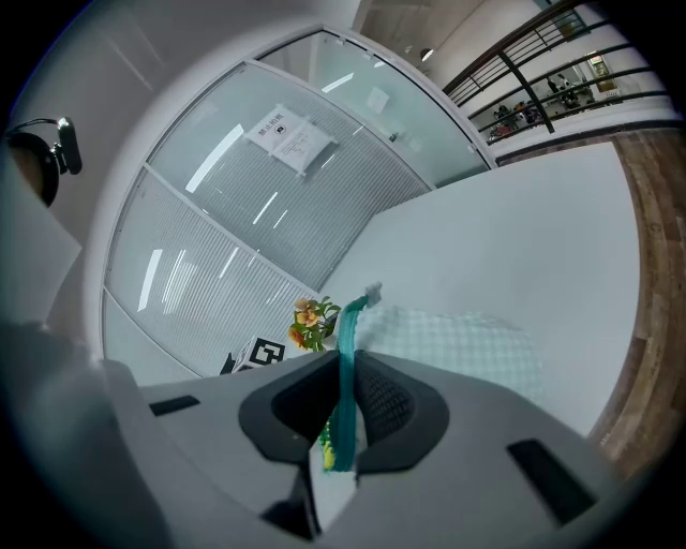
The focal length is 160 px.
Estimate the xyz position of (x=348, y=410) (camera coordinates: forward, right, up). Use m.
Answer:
(0.090, 0.001, -0.095)

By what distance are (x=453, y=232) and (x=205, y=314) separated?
1311 millimetres

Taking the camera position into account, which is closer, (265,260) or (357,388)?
(357,388)

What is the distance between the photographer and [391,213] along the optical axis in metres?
0.702

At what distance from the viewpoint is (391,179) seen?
3.287 feet

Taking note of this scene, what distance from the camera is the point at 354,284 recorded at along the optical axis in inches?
22.55

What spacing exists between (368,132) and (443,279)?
3.824ft

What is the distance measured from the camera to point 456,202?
0.337m

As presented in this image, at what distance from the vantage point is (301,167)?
0.852 meters

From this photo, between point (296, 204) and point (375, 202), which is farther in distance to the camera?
point (375, 202)

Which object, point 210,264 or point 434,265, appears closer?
point 434,265

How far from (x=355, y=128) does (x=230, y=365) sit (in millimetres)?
1736

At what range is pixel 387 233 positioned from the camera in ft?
1.986

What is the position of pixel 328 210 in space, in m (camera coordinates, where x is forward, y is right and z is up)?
(0.940, -0.112, 0.364)

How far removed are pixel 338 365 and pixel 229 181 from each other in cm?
115.0

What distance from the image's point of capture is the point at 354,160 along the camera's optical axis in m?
0.927

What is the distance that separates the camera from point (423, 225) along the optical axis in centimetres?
40.8
